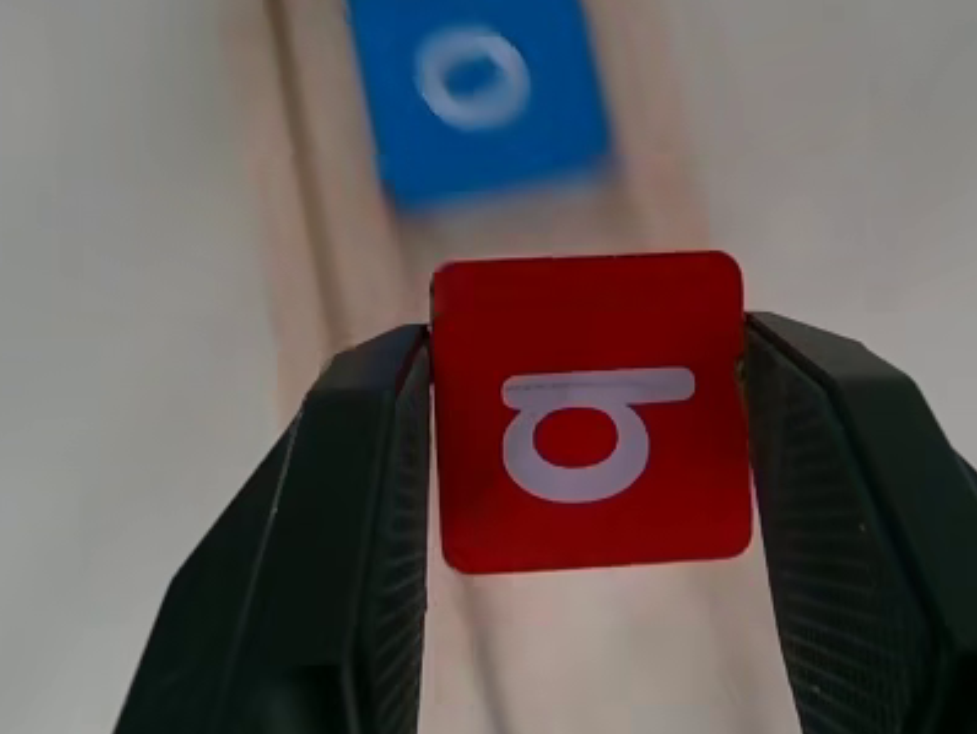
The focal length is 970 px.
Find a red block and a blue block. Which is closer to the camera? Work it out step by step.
Red block: at (592, 430), depth ≈ 10.0 cm
Blue block: at (472, 50), depth ≈ 13.7 cm
Comparison: 10.0 < 13.7
Closer: red block
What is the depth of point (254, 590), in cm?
6.2
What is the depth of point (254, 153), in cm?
14.6
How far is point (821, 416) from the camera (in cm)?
7.5
